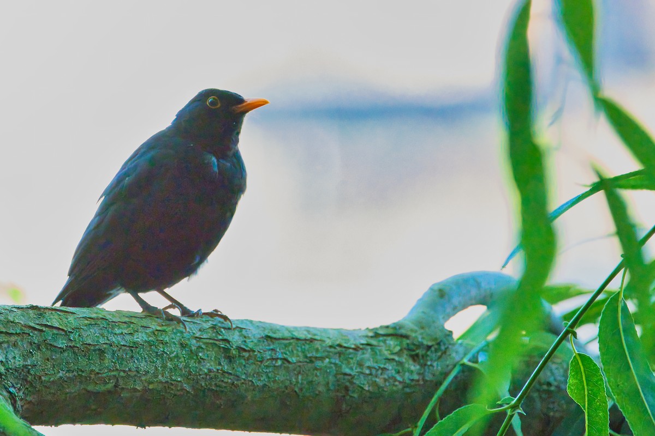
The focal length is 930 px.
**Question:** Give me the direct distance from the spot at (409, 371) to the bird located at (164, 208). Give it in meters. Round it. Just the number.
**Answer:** 0.20

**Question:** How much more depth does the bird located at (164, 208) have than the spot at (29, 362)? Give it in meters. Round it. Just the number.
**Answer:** 0.15

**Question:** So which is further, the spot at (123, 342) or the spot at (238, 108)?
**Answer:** spot at (238, 108)

